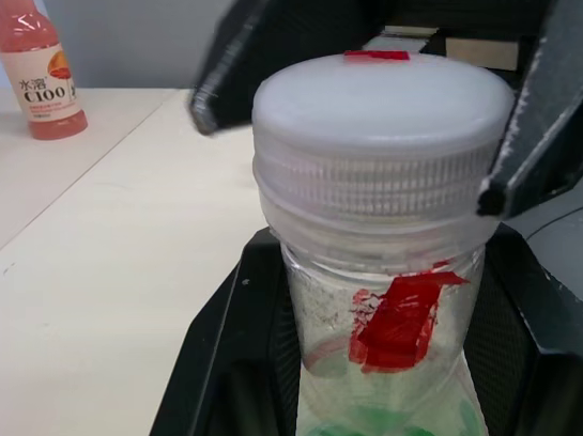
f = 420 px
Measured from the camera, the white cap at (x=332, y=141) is 5.1 centimetres away.
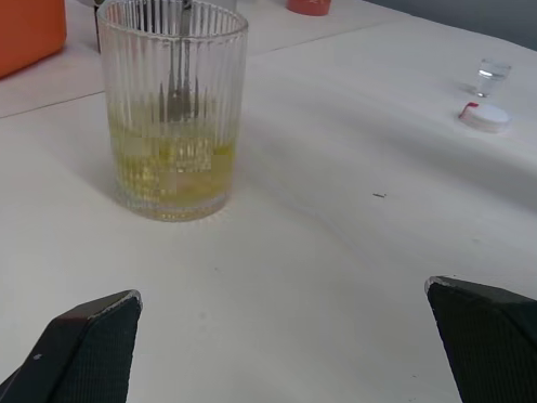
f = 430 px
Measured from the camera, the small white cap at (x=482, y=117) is 36.1 centimetres away.
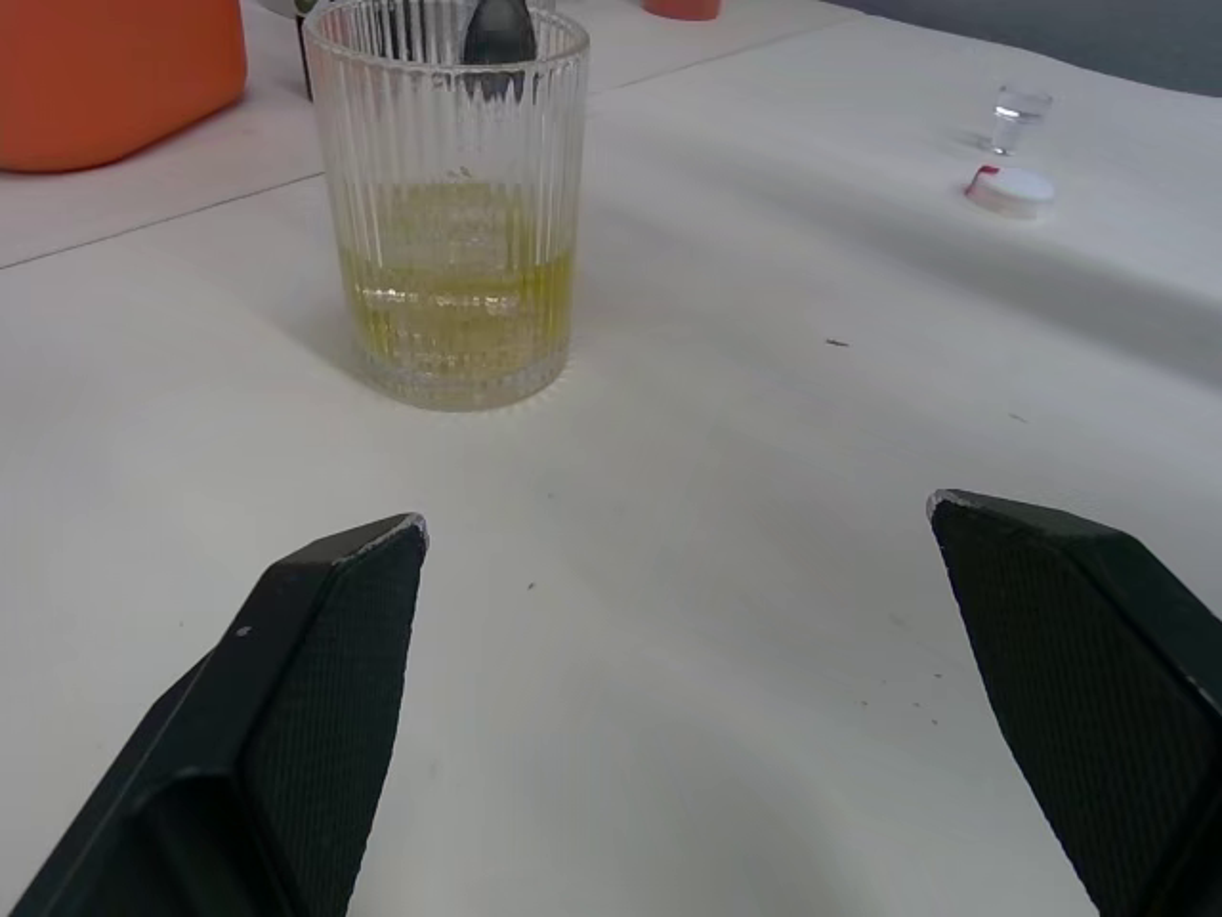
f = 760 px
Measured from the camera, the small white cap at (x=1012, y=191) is 35.7 centimetres away.
